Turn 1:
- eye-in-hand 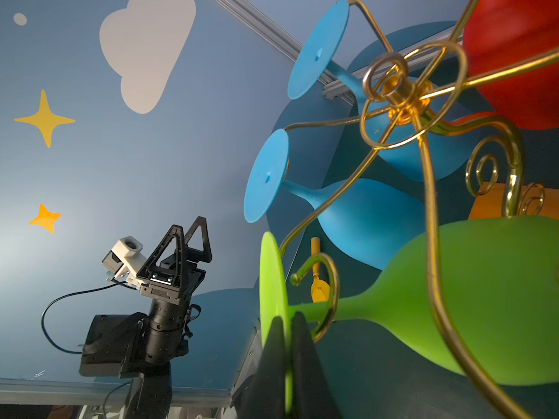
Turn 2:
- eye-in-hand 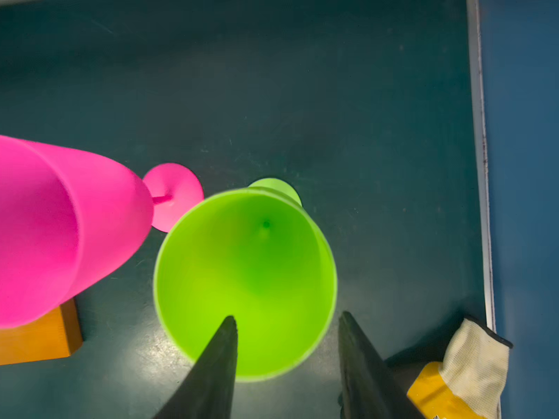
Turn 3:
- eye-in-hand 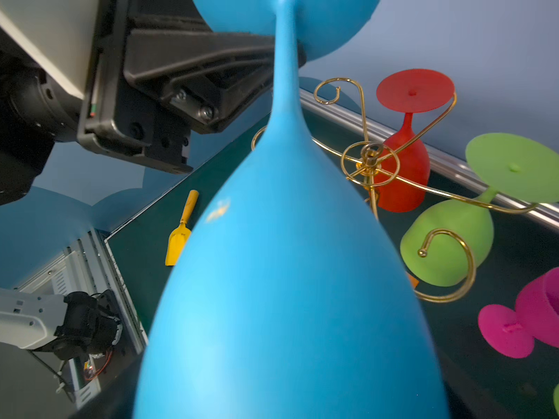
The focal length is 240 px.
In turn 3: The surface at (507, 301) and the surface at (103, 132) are 618 mm apart.
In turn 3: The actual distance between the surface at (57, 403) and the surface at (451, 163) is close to 931 mm.
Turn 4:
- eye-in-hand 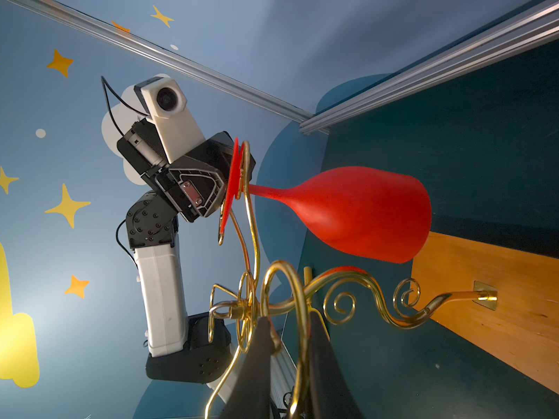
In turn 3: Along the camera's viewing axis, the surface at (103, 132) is 115 mm out.
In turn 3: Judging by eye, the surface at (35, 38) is 92 mm from the camera.
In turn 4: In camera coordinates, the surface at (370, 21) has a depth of 381 mm.
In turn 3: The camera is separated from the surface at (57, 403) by 491 mm.
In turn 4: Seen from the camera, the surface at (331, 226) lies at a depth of 177 mm.
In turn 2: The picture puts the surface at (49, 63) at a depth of 257 mm.
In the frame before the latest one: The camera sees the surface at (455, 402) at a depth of 60 mm.
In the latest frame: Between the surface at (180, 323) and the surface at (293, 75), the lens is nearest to the surface at (180, 323).
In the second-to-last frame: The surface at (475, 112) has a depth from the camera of 449 mm.
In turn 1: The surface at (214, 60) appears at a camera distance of 639 mm.
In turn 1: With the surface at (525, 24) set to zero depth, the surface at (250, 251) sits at 648 mm.
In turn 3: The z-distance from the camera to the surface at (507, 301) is 428 mm.
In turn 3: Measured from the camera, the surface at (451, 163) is 508 mm away.
